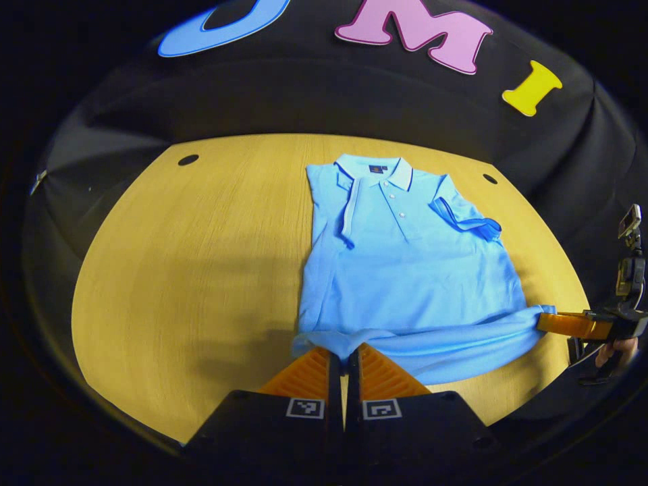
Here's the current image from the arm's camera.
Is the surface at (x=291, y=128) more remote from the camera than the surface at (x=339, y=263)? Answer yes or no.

yes

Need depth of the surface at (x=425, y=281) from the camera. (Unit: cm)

25.6 cm or so.

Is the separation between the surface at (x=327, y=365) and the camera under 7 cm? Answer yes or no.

no

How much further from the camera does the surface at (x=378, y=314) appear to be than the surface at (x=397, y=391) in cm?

Looks like 15.0 cm.

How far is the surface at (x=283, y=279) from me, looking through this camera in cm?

The camera is 25.1 cm from the surface at (x=283, y=279).

